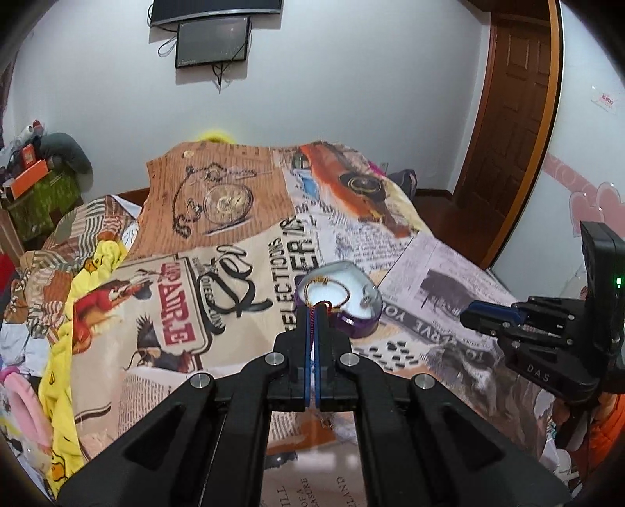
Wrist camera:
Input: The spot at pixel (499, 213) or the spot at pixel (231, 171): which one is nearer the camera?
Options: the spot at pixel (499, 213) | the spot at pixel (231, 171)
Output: the spot at pixel (231, 171)
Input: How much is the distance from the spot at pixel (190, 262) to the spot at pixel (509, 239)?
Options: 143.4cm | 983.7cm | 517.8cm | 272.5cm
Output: 143.4cm
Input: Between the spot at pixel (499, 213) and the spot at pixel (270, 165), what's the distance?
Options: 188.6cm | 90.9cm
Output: 188.6cm
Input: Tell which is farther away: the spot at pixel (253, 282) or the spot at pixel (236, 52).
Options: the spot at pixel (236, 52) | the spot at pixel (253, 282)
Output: the spot at pixel (236, 52)
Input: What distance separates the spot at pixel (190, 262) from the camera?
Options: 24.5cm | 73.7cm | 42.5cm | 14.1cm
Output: 42.5cm
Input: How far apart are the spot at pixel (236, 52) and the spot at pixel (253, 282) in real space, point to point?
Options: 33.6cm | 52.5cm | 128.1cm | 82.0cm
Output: 128.1cm
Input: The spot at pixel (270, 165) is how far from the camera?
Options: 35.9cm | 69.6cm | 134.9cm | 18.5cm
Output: 69.6cm
